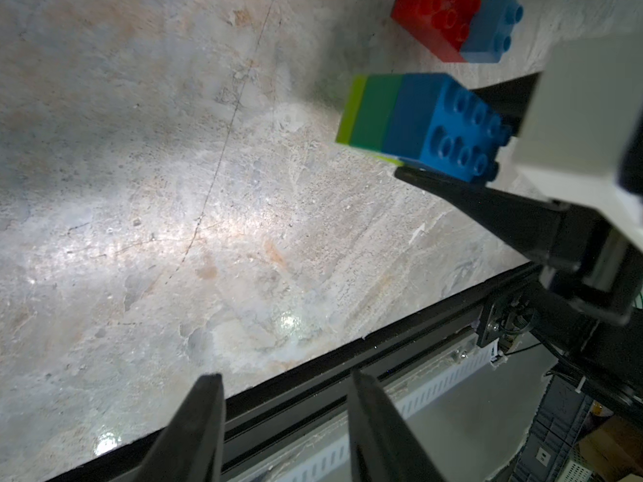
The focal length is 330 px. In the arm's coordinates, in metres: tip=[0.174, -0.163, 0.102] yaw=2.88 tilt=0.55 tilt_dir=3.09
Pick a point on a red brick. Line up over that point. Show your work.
Red brick: pixel (431, 4)
Spot straight below the gripper: (191, 247)
Error right in the image ≈ 0.145 m
Error up in the image ≈ 0.115 m
Image right, in the arm's axes = (cos(yaw), sin(yaw)) = (cos(2.88), sin(2.88)) = (-0.966, 0.259)
Image up, in the arm's axes = (-sin(yaw), cos(yaw)) = (-0.259, -0.966)
Move = error right × image right + error up × image up = 0.145 × (-0.966, 0.259) + 0.115 × (-0.259, -0.966) = (-0.170, -0.074) m
New position = tip + move = (0.174, -0.163) + (-0.170, -0.074) = (0.004, -0.237) m
Length of the move = √((-0.170)² + (-0.074)²) = 0.185 m
Lined up before the move (within 0.02 m)? 0.185 ≥ 0.02, so no
